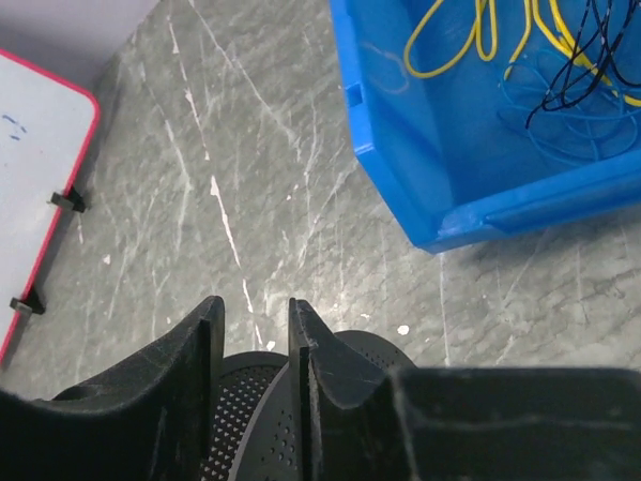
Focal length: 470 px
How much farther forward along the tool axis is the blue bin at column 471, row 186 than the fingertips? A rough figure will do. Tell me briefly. Approx. 141 mm.
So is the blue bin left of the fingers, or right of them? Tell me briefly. Going by the photo, right.
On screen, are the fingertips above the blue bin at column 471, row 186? No.
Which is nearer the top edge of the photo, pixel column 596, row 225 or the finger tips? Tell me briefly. Pixel column 596, row 225 is nearer the top of the photo than the finger tips.
